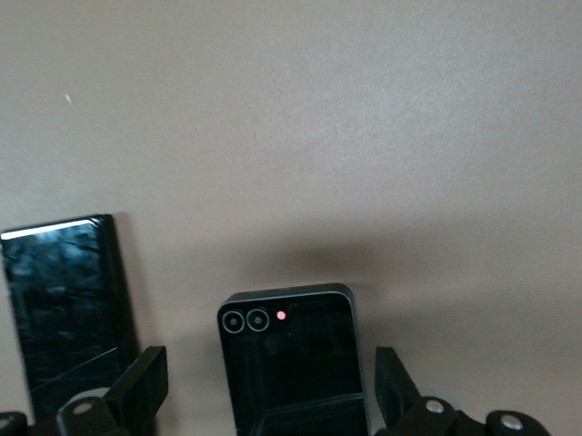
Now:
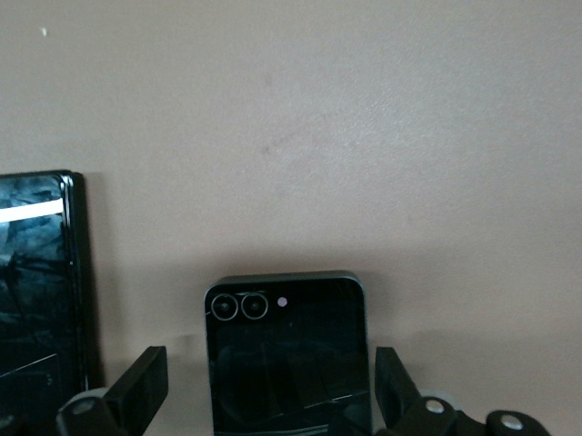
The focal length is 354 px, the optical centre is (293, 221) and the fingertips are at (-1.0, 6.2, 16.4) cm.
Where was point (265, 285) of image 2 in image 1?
[265, 302]
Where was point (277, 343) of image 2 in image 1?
[280, 349]
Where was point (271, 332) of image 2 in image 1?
[274, 341]
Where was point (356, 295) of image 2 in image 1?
[344, 307]
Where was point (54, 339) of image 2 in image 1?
[104, 351]
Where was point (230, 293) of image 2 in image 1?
[237, 310]
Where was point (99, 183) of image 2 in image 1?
[125, 221]
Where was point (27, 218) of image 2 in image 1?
[73, 256]
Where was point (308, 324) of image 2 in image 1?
[305, 333]
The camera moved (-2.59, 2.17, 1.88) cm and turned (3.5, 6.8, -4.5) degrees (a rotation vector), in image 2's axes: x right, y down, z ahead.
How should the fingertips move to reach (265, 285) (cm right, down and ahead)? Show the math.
Match in image 1: (265, 302)
Lens distortion: small
Without the rotation = (265, 302) rotated by (-3.5, -6.8, 4.5) degrees = (214, 323)
Shift in x = 214 - 265 = -51 px
Pixels from centre = 214 - 293 = -79 px
Depth = (focal length × move right - pixels from centre × move ahead) / shift = (354 × (-2.59) - (-79) × 1.88) / (-51) = (-916.86 - (-148.52)) / (-51) = -768.34 / (-51) = 15.1 cm
Right of the camera = (x - centre x) × depth / focal length = (265 - 293) × 15.1 / 354 = -1.2 cm
Down from the camera = (y - centre y) × depth / focal length = (285 - 221) × 15.1 / 354 = 2.7 cm
From the fingertips = (right, down, depth) - fingertips = (-1.2, 2.7, 15.1) - (-1.0, 6.2, 16.4) = (-0.2, -3.5, -1.3) cm
Between the fingers? no
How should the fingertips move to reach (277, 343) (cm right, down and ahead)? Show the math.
Match in image 1: (280, 349)
Lens distortion: small
Without the rotation = (280, 349) rotated by (-3.5, -6.8, 4.5) degrees = (225, 373)
Shift in x = 225 - 277 = -52 px
Pixels from centre = 225 - 293 = -68 px
Depth = (focal length × move right - pixels from centre × move ahead) / shift = (354 × (-2.59) - (-68) × 1.88) / (-52) = (-916.86 - (-127.84)) / (-52) = -789.02 / (-52) = 15.2 cm
Right of the camera = (x - centre x) × depth / focal length = (277 - 293) × 15.2 / 354 = -0.7 cm
Down from the camera = (y - centre y) × depth / focal length = (343 - 221) × 15.2 / 354 = 5.2 cm
From the fingertips = (right, down, depth) - fingertips = (-0.7, 5.2, 15.2) - (-1.0, 6.2, 16.4) = (0.3, -1.0, -1.2) cm
Between the fingers? maybe
